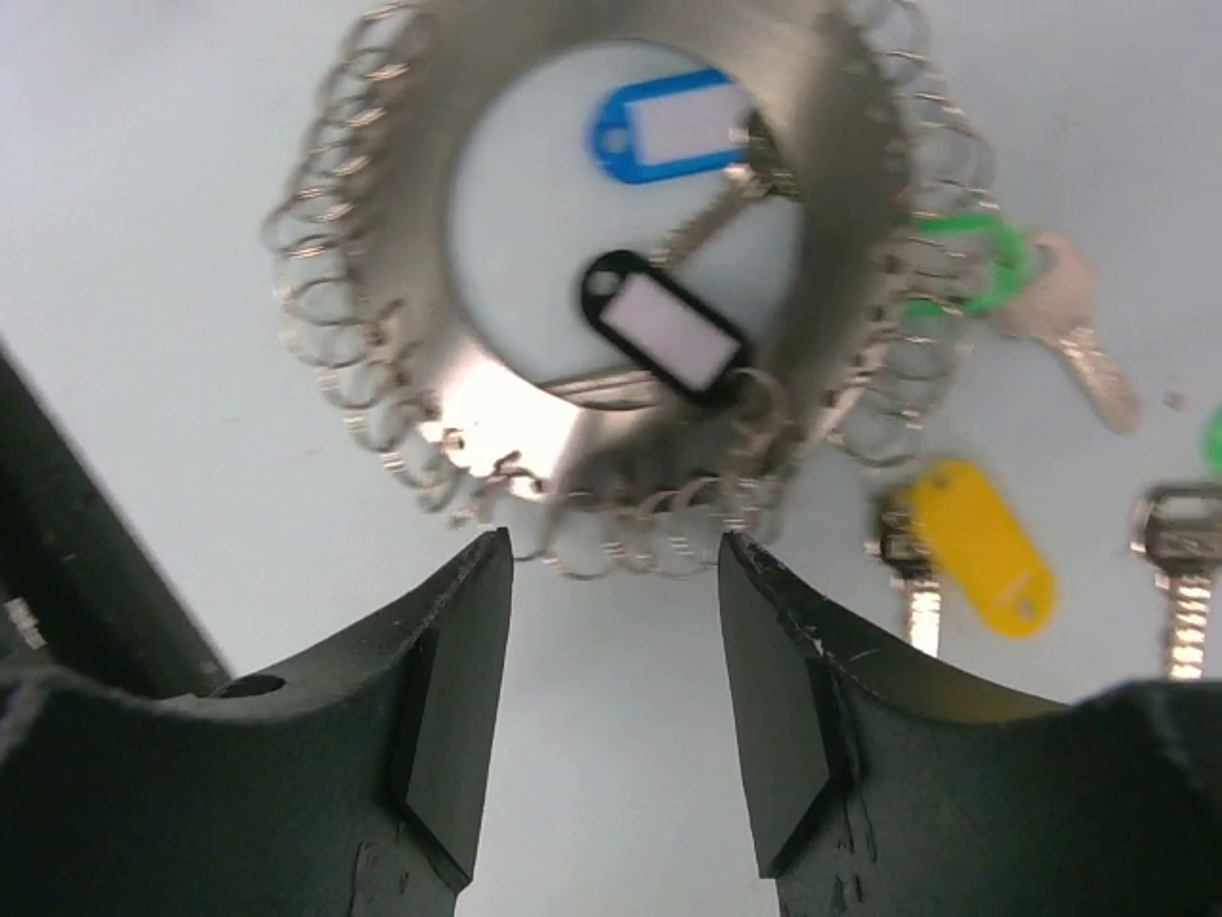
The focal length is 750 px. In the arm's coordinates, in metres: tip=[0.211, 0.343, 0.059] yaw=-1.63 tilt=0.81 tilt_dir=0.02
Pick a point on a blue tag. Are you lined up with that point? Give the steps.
Blue tag: at (663, 128)
Where the gripper would land, going straight down: (631, 515)
Error right in the picture ≈ 0.009 m
Error up in the picture ≈ 0.094 m
Picture right, in the arm's axes = (cos(yaw), sin(yaw)) = (cos(-1.63), sin(-1.63)) = (-0.059, -0.998)
Picture up, in the arm's axes = (-sin(yaw), cos(yaw)) = (0.998, -0.059)
Move = error right · picture right + error up · picture up = 0.009 · (-0.059, -0.998) + 0.094 · (0.998, -0.059) = (0.093, -0.015) m
Goal = tip + move = (0.211, 0.343) + (0.093, -0.015) = (0.304, 0.328) m
Length of the move = √(0.093² + (-0.015)²) = 0.094 m
Lined up (within 0.02 m)? 0.094 ≥ 0.02, so no
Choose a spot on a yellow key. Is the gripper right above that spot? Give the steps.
Yellow key: at (982, 549)
Where the gripper would land, going straight down: (631, 515)
Error right in the picture ≈ 0.087 m
Error up in the picture ≈ -0.008 m
Picture right, in the arm's axes = (cos(yaw), sin(yaw)) = (cos(-1.63), sin(-1.63)) = (-0.059, -0.998)
Picture up, in the arm's axes = (-sin(yaw), cos(yaw)) = (0.998, -0.059)
Move = error right · picture right + error up · picture up = 0.087 · (-0.059, -0.998) + (-0.008) · (0.998, -0.059) = (-0.013, -0.086) m
Goal = tip + move = (0.211, 0.343) + (-0.013, -0.086) = (0.198, 0.257) m
Length of the move = √((-0.013)² + (-0.086)²) = 0.087 m
Lined up (within 0.02 m)? 0.087 ≥ 0.02, so no
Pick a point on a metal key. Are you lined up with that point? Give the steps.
Metal key: at (1051, 314)
Where the gripper would land, going straight down: (631, 515)
Error right in the picture ≈ 0.102 m
Error up in the picture ≈ 0.049 m
Picture right, in the arm's axes = (cos(yaw), sin(yaw)) = (cos(-1.63), sin(-1.63)) = (-0.059, -0.998)
Picture up, in the arm's axes = (-sin(yaw), cos(yaw)) = (0.998, -0.059)
Move = error right · picture right + error up · picture up = 0.102 · (-0.059, -0.998) + 0.049 · (0.998, -0.059) = (0.043, -0.105) m
Goal = tip + move = (0.211, 0.343) + (0.043, -0.105) = (0.254, 0.238) m
Length of the move = √(0.043² + (-0.105)²) = 0.113 m
Lined up (within 0.02 m)? 0.113 ≥ 0.02, so no
